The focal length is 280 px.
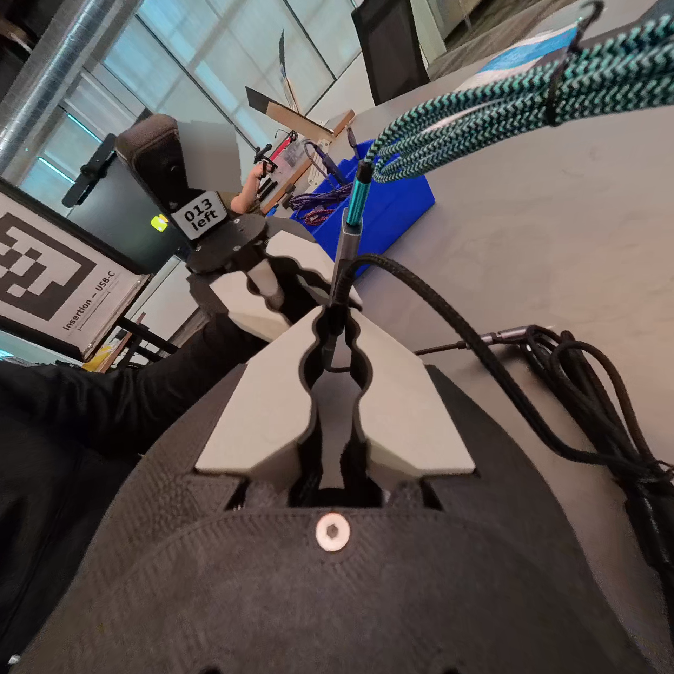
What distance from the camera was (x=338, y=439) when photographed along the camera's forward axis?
28.2cm

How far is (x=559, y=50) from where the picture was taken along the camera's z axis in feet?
1.416

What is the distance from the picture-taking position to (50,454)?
11.46 inches

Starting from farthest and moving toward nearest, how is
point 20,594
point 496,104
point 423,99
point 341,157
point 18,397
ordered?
point 341,157 > point 423,99 > point 18,397 > point 20,594 > point 496,104

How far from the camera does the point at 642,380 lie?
157mm

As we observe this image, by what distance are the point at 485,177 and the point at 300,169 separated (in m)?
1.538

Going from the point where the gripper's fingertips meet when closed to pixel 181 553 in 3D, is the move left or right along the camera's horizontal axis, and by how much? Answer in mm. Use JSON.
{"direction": "left", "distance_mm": 26}

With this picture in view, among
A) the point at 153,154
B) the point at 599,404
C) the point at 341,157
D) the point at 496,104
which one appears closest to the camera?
the point at 496,104

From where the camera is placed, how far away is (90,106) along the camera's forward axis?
3565mm

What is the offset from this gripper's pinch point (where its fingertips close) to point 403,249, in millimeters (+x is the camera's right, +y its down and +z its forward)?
(95, -111, 255)

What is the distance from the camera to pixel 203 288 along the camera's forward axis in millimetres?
209

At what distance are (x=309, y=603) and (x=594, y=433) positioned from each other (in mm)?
180

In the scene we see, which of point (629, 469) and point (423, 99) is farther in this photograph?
point (423, 99)

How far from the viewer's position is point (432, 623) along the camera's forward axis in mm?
40

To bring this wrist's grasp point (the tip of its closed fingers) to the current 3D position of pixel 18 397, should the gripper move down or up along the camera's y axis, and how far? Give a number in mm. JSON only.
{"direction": "down", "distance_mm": 80}

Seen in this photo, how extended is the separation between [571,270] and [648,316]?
0.209ft

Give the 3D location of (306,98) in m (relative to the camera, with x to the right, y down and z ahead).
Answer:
(-0.456, -3.575, 4.244)

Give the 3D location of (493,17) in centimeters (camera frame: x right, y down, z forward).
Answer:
(183.1, -373.4, 330.3)

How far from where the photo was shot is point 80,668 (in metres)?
0.036

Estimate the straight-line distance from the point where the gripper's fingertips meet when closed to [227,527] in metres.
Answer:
0.115

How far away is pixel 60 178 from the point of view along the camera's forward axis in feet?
12.946

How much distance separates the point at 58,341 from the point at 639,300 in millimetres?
871

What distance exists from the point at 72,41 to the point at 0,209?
4204 millimetres

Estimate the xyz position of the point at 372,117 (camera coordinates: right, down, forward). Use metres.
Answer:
(0.153, -0.942, 1.212)

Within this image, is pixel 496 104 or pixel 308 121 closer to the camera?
pixel 496 104

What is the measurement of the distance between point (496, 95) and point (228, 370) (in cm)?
34.6

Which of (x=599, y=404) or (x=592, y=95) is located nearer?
(x=592, y=95)
